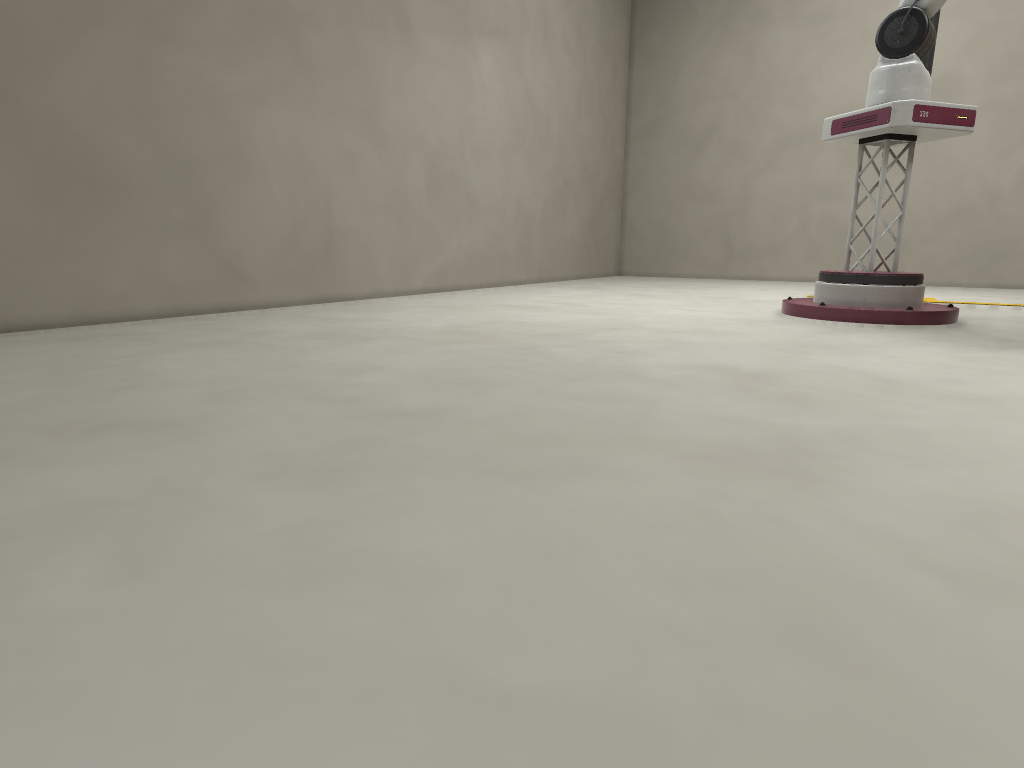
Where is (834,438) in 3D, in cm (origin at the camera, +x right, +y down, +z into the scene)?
(39.9, 6.7, 77.8)

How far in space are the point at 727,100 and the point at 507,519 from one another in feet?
17.197

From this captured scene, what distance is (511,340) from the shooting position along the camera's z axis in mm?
1570

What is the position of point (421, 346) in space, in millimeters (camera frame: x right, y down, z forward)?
(-209, -87, 1455)

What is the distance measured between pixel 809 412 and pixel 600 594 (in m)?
0.616

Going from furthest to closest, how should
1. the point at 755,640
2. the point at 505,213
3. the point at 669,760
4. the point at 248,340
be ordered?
the point at 505,213 > the point at 248,340 > the point at 755,640 > the point at 669,760

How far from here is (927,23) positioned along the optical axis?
1980 mm

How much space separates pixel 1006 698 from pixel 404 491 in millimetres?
449

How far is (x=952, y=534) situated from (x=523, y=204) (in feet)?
11.817

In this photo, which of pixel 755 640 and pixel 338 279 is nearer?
pixel 755 640

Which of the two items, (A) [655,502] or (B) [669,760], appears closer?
(B) [669,760]

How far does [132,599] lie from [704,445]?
1.916 ft

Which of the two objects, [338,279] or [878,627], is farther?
[338,279]

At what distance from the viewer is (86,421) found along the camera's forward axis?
2.649 feet

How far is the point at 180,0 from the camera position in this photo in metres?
1.870

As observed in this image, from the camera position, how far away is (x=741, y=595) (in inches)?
16.53

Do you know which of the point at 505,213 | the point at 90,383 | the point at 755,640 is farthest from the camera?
the point at 505,213

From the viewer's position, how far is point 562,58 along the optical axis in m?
4.135

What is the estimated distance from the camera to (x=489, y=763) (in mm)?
280

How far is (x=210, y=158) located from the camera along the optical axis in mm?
2011

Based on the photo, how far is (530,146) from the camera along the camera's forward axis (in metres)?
3.883

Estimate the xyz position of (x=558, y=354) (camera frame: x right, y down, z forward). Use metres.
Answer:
(0.101, -0.064, 1.371)

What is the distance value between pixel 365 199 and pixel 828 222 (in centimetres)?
367.8
